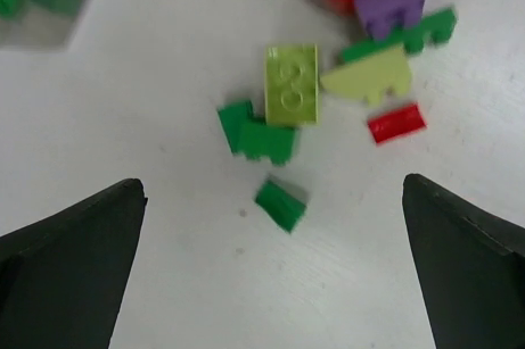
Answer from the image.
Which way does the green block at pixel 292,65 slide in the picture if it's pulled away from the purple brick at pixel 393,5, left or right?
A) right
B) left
B
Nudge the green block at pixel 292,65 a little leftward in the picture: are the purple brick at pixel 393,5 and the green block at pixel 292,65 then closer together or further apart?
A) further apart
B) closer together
A
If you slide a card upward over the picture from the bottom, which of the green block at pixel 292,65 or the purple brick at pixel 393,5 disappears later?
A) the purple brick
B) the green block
A
